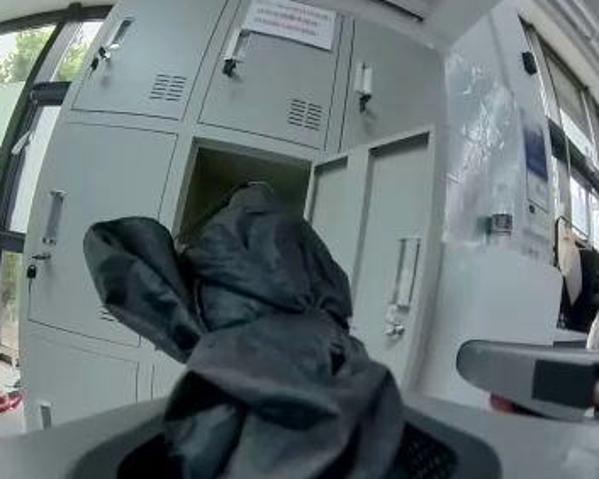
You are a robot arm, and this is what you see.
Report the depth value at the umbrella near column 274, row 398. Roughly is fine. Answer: About 5 centimeters.
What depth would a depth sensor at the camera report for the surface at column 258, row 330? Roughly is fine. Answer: About 7 centimeters.
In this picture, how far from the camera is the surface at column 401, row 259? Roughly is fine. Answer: About 32 centimeters.
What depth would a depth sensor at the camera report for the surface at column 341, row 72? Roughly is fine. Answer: About 53 centimeters.
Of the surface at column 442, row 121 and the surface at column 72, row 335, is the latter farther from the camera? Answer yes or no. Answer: No.
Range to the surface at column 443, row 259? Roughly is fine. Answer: About 58 centimeters.
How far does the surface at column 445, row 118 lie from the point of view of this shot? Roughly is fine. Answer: About 59 centimeters.
